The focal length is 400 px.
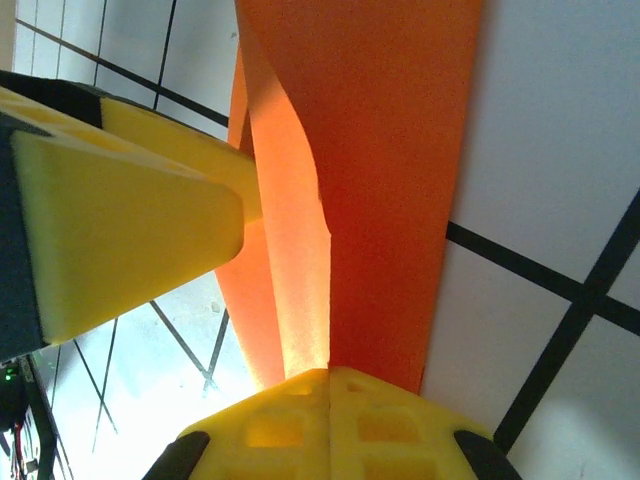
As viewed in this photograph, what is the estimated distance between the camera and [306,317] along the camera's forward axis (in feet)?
0.39

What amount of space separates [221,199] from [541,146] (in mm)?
64

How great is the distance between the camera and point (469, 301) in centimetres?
8.8

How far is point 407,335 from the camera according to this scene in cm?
9.7

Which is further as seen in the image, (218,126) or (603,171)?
(218,126)

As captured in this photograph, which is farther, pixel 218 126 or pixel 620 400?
pixel 218 126

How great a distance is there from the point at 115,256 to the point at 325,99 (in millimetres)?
70

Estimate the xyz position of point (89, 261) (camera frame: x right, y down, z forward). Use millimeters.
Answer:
(-38, 3, 65)

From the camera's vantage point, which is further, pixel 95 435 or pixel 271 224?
pixel 95 435

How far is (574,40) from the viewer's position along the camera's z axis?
2.90 inches

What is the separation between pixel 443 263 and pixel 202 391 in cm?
12.5

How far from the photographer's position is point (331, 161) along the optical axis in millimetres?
108

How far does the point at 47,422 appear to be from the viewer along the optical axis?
354 mm

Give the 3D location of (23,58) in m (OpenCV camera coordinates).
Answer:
(-0.315, -0.197, 0.416)

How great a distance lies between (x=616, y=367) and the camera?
0.229 ft

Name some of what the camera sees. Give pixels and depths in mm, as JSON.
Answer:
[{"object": "orange paper", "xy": [390, 169], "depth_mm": 98}]

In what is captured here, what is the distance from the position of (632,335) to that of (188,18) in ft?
0.64

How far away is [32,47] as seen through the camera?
39.0cm
